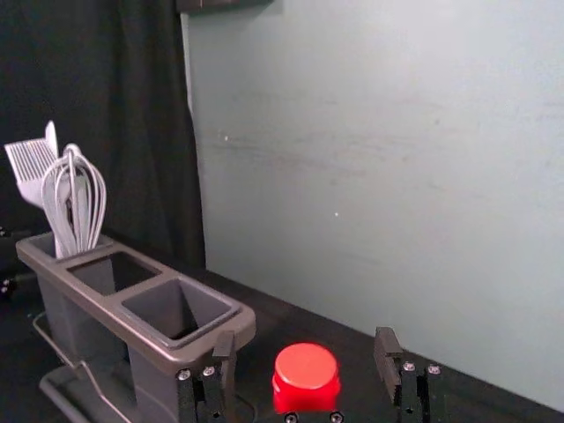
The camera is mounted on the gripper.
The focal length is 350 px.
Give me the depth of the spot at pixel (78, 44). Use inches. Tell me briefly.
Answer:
Measured from the camera, the spot at pixel (78, 44) is 29.4 inches away.
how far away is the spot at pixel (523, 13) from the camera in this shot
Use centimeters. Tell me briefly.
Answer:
From where the picture was taken, the spot at pixel (523, 13) is about 50.2 centimeters away.
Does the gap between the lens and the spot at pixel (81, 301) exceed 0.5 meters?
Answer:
no
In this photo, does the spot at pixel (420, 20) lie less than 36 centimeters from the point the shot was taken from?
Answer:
no
